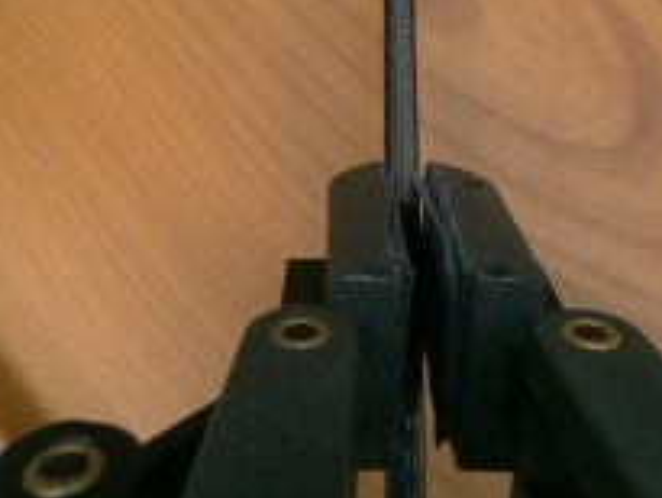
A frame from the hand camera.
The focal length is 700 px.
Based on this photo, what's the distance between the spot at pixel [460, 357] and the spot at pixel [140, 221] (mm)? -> I get 77 millimeters.
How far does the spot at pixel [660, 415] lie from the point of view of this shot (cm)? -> Approximately 6.1 centimeters.
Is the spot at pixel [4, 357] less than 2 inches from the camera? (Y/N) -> N
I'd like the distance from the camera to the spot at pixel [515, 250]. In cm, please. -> Roughly 8.3 centimeters from the viewpoint.
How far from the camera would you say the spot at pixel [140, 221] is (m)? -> Roughly 0.136 meters.
